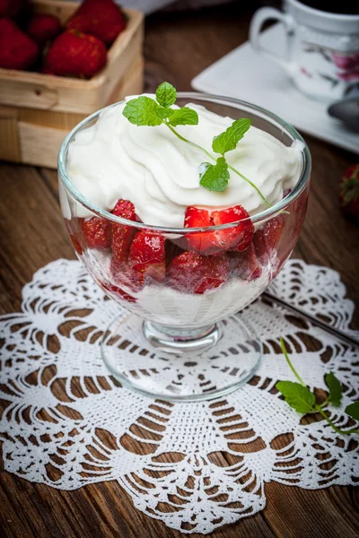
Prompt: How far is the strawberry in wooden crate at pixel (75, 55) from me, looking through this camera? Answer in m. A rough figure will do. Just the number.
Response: 0.63

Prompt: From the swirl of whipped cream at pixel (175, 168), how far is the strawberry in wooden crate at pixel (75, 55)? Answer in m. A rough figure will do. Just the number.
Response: 0.20

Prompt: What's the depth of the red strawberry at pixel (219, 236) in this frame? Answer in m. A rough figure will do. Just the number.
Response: 0.44

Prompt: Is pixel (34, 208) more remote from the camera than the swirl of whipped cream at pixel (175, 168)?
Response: yes

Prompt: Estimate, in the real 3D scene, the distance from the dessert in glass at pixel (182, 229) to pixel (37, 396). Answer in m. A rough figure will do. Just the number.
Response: 0.12

